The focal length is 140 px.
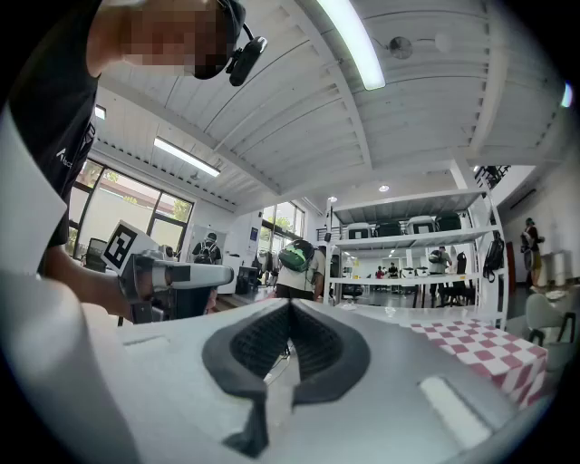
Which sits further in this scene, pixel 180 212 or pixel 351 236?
pixel 180 212

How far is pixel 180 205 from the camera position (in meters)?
3.274

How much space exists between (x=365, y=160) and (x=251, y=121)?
1.883 metres

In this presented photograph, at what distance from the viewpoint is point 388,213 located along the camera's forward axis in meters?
1.663

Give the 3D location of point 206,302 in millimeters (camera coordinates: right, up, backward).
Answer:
(-122, -102, -166)

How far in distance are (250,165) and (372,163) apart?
7.740 ft

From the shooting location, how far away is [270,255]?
5199 millimetres

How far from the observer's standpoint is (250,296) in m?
3.587

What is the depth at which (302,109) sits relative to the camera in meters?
1.421

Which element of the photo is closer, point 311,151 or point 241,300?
point 311,151

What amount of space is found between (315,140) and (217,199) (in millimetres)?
3277

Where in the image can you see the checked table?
(486, 346)

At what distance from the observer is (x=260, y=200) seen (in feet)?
11.922

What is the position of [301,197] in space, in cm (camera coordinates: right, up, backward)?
(24.7, 80.2, -310.2)

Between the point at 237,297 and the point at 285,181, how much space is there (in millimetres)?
3236

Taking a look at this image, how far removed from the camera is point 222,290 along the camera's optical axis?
3294 mm

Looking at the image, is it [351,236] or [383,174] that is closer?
[351,236]

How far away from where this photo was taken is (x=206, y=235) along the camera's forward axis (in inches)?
123.45
